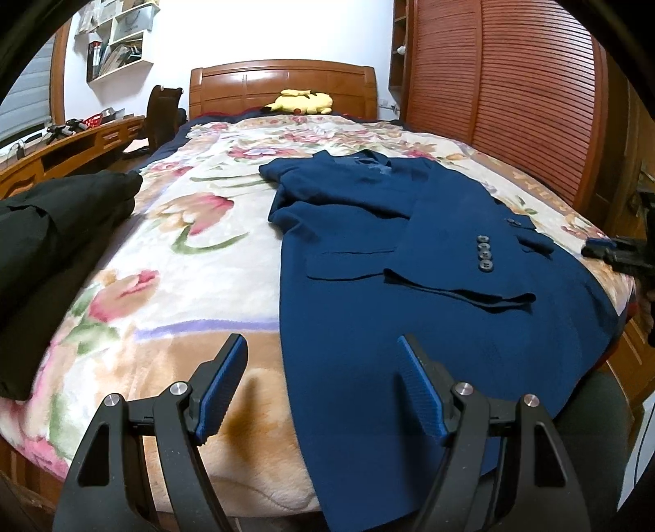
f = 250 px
How far is it from the navy blue suit jacket at pixel [408, 286] over to the yellow plush toy at pixel [299, 102]? [millimetres] Return JSON.
Answer: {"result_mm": 1663}
How far is the navy blue suit jacket at pixel [408, 286] from me, looking through this camera? [millimetres] Return JSON.
Answer: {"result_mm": 190}
Which is at a greater distance from the camera, the floral bedspread at pixel [184, 266] or the wooden headboard at pixel [282, 82]? Return JSON.
Answer: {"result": "wooden headboard"}
Depth of the yellow plush toy at pixel [299, 102] from the viewer? [millimetres] Return JSON.
Answer: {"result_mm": 1380}
Q: distance between the surface at [398, 371] and the floral bedspread at pixel [184, 266]? [millimetres] Return JSON.
Answer: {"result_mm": 216}
Tell me which of the surface at [254, 108] and the surface at [513, 259] is more distant from the lens. Return JSON.
Answer: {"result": "surface at [254, 108]"}
Distance between the surface at [513, 259] and the surface at [375, 430] please
[millimetres] Return JSON.
Answer: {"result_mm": 197}
Is the surface at [375, 430] further back in the scene than the surface at [329, 284]? Return JSON.
Answer: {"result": false}
